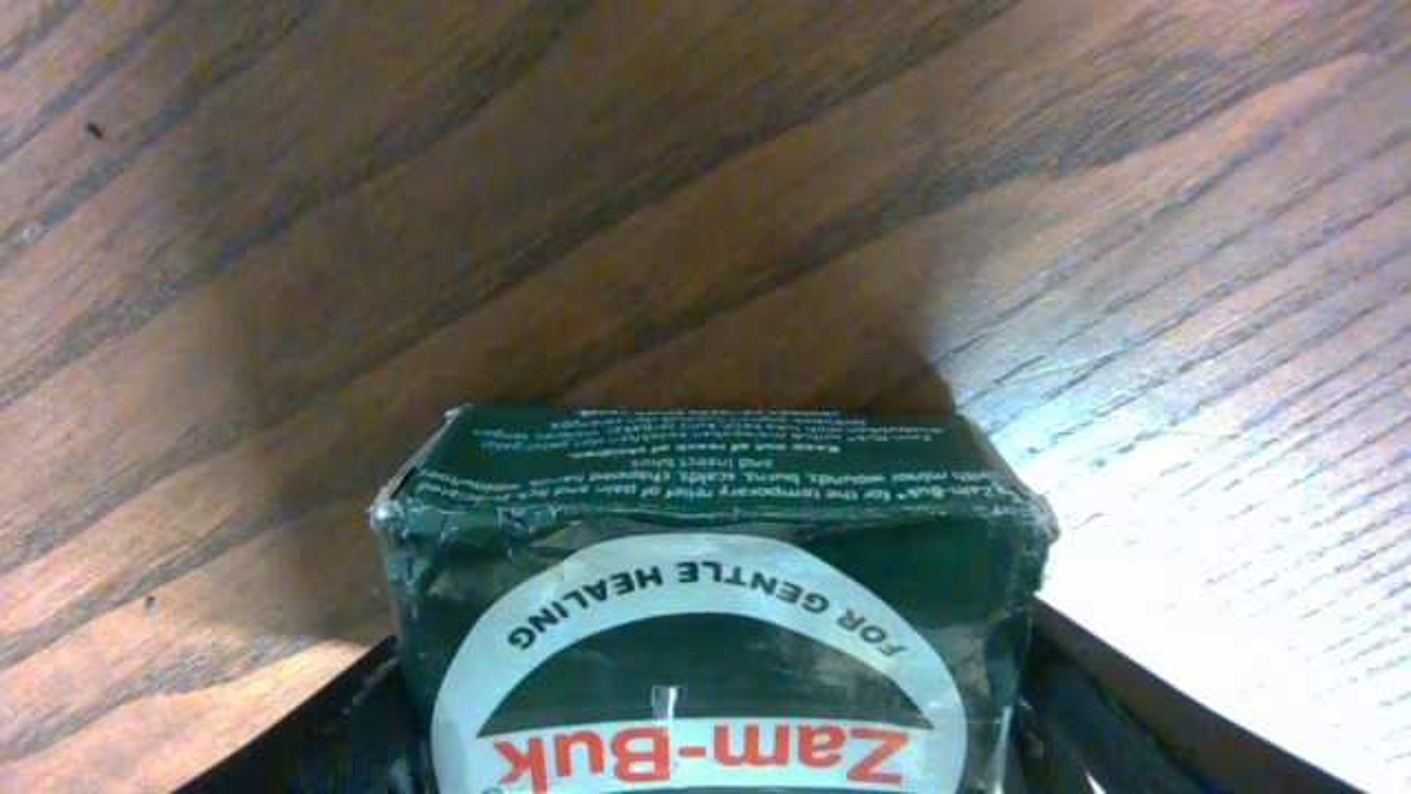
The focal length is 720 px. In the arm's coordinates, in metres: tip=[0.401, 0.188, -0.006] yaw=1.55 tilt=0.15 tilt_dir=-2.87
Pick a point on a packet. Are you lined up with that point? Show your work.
Packet: pixel (713, 592)
Going straight down, the gripper lands at: (697, 656)
Error right in the image ≈ 0.003 m
Error up in the image ≈ 0.023 m
Image right, in the arm's axes = (cos(yaw), sin(yaw)) = (cos(1.55), sin(1.55)) = (0.021, 1.000)
Image up, in the arm's axes = (-sin(yaw), cos(yaw)) = (-1.000, 0.021)
Move = error right × image right + error up × image up = 0.003 × (0.021, 1.000) + 0.023 × (-1.000, 0.021) = (-0.023, 0.003) m
Goal = tip + move = (0.401, 0.188) + (-0.023, 0.003) = (0.378, 0.191) m
Distance to move = √((-0.023)² + 0.003²) = 0.023 m
Lined up (within 0.02 m)? 0.023 ≥ 0.02, so no
